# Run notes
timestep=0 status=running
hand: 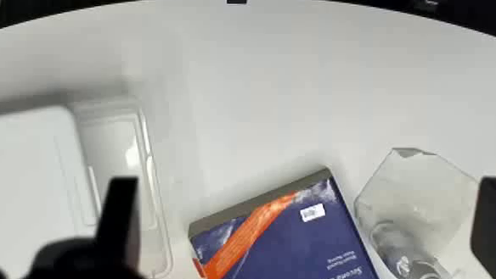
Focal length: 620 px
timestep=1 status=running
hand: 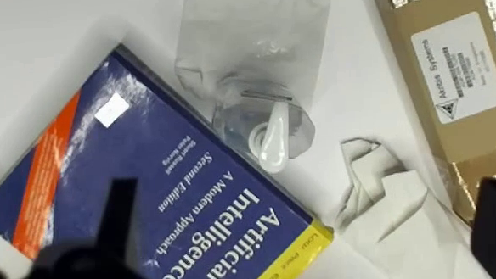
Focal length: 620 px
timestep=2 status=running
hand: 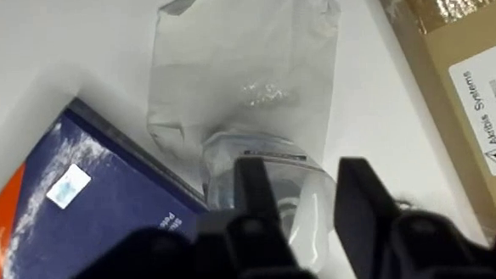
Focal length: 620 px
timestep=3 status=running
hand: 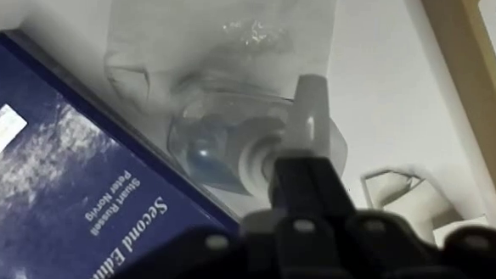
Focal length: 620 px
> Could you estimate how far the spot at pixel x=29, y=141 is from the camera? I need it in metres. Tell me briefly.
0.27 m.
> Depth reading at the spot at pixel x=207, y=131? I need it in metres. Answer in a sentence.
Its depth is about 0.26 m.
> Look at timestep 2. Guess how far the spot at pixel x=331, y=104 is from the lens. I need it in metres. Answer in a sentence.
The camera is 0.43 m from the spot at pixel x=331, y=104.
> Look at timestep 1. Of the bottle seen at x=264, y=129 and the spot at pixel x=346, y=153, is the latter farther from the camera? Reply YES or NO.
YES.
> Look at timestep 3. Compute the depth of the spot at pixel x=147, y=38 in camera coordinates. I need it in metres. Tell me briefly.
Depth: 0.33 m.
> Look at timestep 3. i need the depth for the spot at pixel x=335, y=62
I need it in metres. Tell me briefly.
0.35 m or so.
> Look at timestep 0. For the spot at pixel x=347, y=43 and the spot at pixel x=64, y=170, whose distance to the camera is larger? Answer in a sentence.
It's the spot at pixel x=347, y=43.
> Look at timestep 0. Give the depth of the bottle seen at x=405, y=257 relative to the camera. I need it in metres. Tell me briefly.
Approximately 0.69 m.
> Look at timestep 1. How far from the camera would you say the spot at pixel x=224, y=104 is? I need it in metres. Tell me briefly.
Depth: 0.49 m.
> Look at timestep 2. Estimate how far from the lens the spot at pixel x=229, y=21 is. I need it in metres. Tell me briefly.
Somewhere near 0.40 m.
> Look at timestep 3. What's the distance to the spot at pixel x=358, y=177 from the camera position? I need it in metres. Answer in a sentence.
Its depth is about 0.37 m.
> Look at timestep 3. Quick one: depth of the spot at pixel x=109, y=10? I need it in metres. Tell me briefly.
About 0.32 m.
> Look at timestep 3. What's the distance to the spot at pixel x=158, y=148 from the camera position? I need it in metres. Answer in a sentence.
The spot at pixel x=158, y=148 sits about 0.32 m away.
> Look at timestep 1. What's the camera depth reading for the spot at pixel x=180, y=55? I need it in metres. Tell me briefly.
Roughly 0.52 m from the viewpoint.
